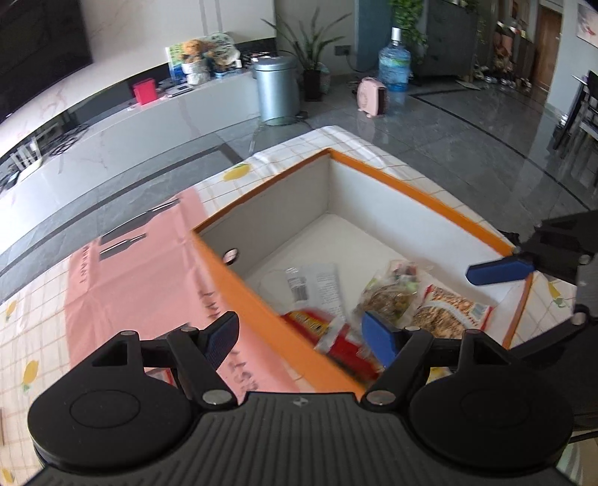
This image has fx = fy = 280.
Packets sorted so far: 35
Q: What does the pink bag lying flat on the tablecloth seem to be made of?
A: Thin plastic
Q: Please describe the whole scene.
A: A black robot gripper with blue tips reaches over a table with a checked cloth, where an open box with orange edges holds several snack packets. A pink bag lies flat beside the box. Behind the table is a room with a grey tiled floor, a silver bin, a potted plant and a large water bottle.
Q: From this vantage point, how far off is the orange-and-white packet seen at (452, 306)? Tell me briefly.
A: 25.4 centimeters, roughly.
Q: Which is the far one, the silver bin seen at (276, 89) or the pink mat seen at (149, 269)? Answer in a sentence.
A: My answer is the silver bin.
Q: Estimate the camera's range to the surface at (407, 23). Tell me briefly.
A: 167.4 centimeters.
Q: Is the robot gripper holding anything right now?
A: No, its jaws look open and nothing is clearly held between them.
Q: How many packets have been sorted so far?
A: So far, 35 packets have been sorted.
